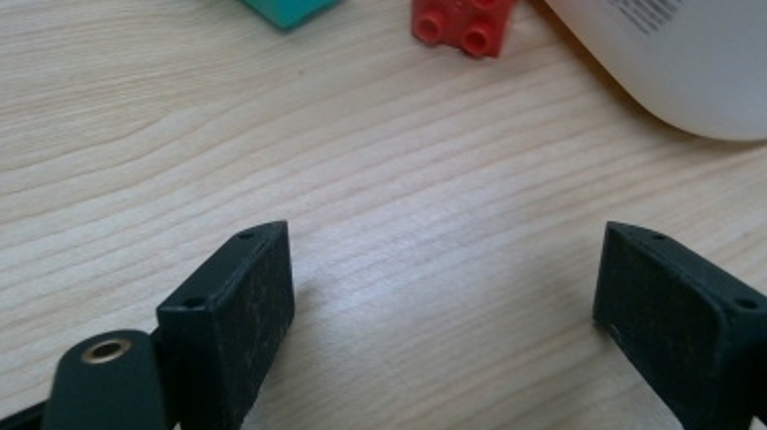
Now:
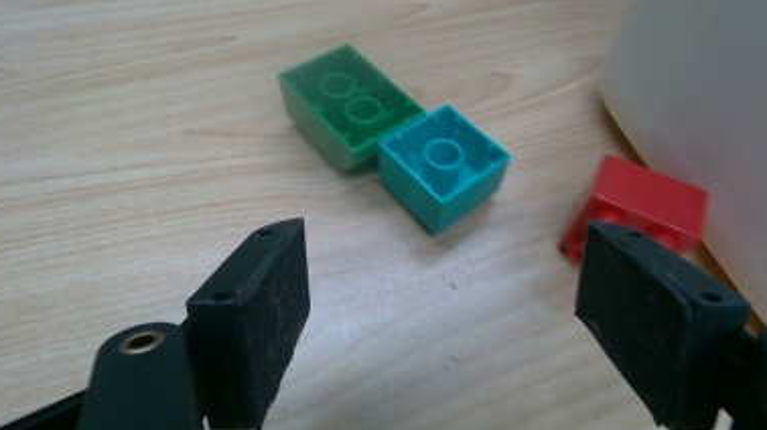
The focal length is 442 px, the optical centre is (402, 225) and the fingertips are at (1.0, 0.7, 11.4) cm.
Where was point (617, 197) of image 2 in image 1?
out of view
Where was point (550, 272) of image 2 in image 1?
[403, 55]
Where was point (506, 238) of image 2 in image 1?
[359, 32]
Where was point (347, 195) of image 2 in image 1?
[201, 11]
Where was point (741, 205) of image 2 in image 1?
out of view
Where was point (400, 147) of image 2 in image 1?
out of view
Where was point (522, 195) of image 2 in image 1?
out of view
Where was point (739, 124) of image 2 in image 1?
out of view
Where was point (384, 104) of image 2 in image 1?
out of view
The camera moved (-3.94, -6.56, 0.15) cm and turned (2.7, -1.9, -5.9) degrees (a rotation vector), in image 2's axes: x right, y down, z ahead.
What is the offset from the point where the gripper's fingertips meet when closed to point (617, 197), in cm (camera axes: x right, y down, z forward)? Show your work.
Same point in image 1: out of view, so can't triangulate
Estimated depth ~ 12.7 cm
Right of the camera = (x - centre x) * depth / focal length = (617 - 402) * 12.7 / 442 = 6.2 cm
Down from the camera = (y - centre y) * depth / focal length = (197 - 225) * 12.7 / 442 = -0.8 cm
From the fingertips = (right, down, depth) - fingertips = (6.2, -0.8, 12.7) - (1.0, 0.7, 11.4) = (5.2, -1.5, 1.3) cm
If I closed now, would that point be between the fingertips? no
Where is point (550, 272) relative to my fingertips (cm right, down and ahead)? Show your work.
Same point in image 1: (403, 55)
Lens distortion: small
Corrected for the turn = (403, 55) rotated by (-2.7, 1.9, 5.9) degrees = (434, 80)
Shift in y = 80 - 272 = -192 px
Pixels from centre = 80 - 225 = -145 px
Depth = (focal length * move down - pixels from centre * move ahead) / shift = (442 * (-6.56) - (-145) * 0.15) / (-192) = (-2899.52 - (-21.75)) / (-192) = -2877.77 / (-192) = 15.0 cm
Right of the camera = (x - centre x) * depth / focal length = (550 - 402) * 15.0 / 442 = 5.0 cm
Down from the camera = (y - centre y) * depth / focal length = (272 - 225) * 15.0 / 442 = 1.6 cm
From the fingertips = (right, down, depth) - fingertips = (5.0, 1.6, 15.0) - (1.0, 0.7, 11.4) = (4.0, 0.9, 3.6) cm
If I closed now, would that point be between the fingertips? no
